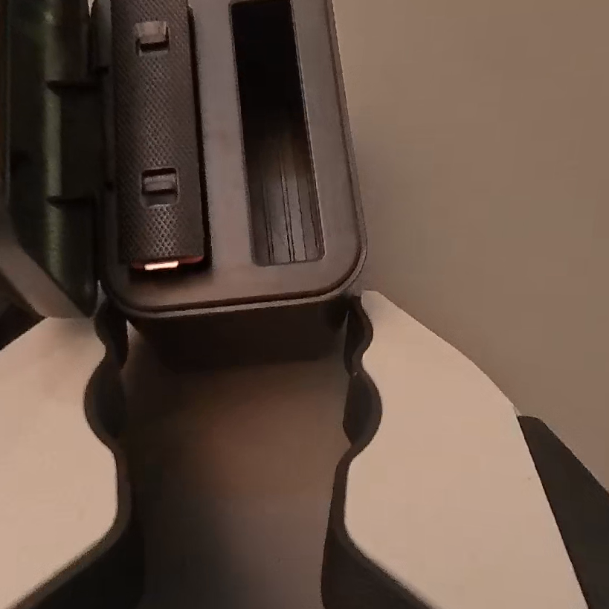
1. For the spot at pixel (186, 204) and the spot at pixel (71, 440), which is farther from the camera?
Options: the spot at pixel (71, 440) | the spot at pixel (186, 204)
the spot at pixel (186, 204)
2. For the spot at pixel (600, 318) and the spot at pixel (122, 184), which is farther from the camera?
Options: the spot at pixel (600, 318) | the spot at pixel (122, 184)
the spot at pixel (600, 318)
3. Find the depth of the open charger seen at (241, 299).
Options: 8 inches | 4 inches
4 inches
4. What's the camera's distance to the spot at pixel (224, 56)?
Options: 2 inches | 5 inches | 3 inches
5 inches
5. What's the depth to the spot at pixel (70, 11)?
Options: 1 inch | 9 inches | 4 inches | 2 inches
4 inches
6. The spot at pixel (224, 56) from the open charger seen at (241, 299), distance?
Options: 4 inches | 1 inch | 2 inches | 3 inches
2 inches
